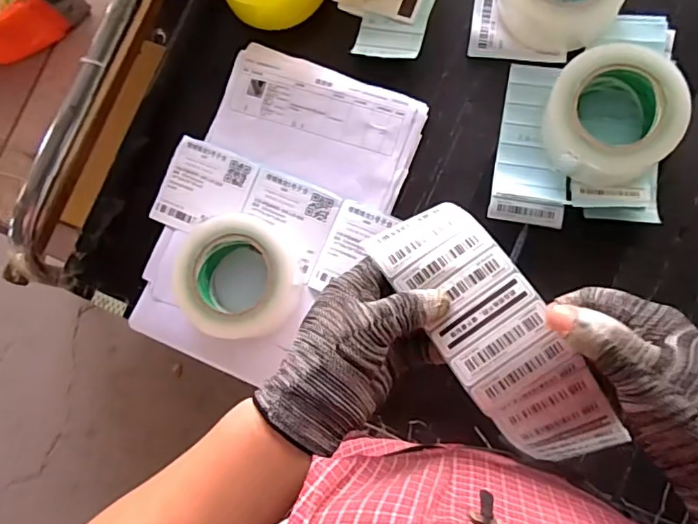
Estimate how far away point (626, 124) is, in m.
0.49
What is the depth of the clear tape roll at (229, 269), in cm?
53.7
